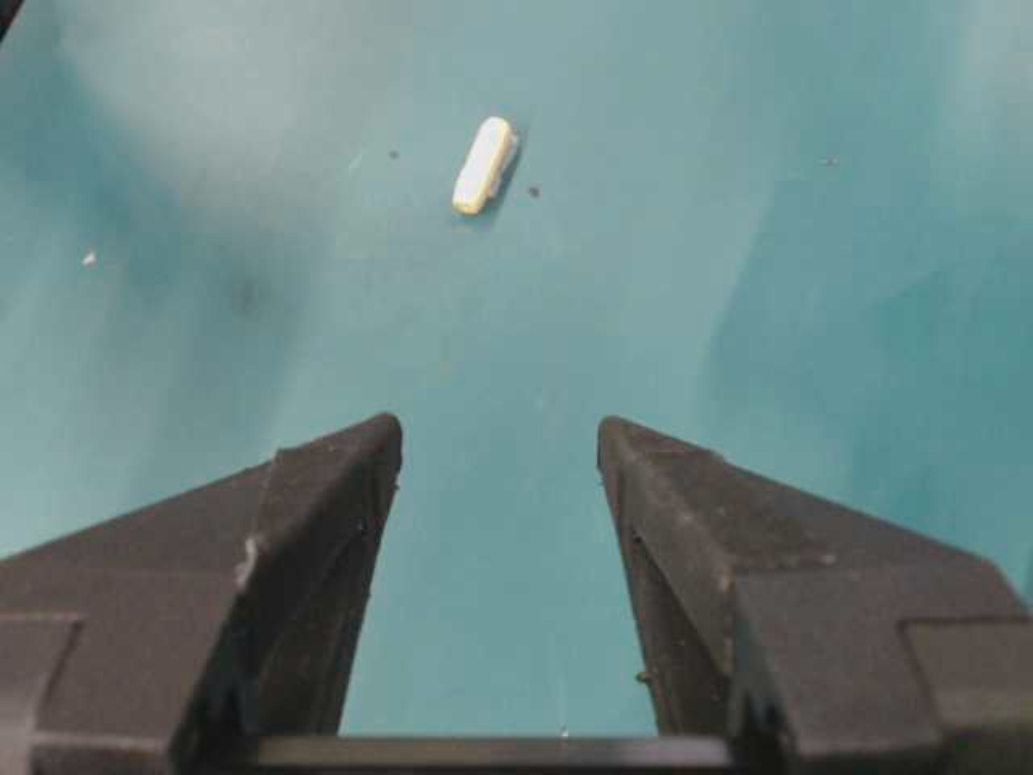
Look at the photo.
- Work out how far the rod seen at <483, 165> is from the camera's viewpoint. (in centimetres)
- 25.7 cm
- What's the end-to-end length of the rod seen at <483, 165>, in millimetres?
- 25 mm
